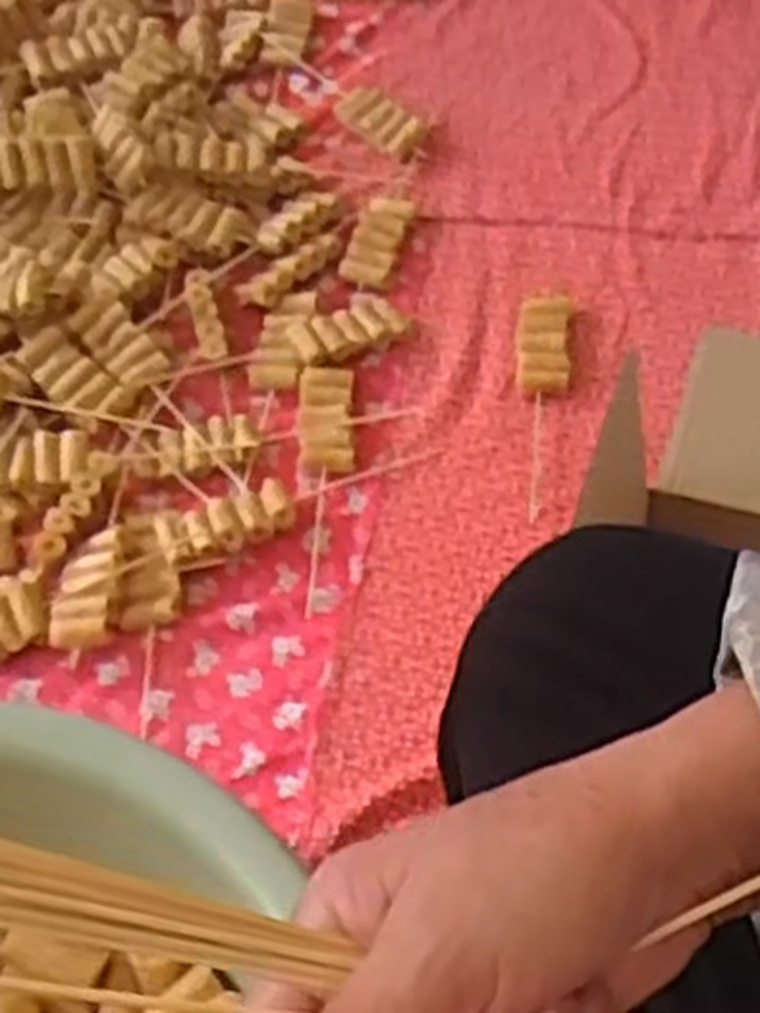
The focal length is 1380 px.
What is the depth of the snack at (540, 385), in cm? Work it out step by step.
Opposite edges: (545, 296), (532, 526)
Physical span ≈ 18.0 cm
Span in the image = √((545 − 532)² + (526 − 296)²) = 230 px
Depth = focal length × physical span ÷ span in the image = 1380 × 18.0 ÷ 230 = 108.0 cm
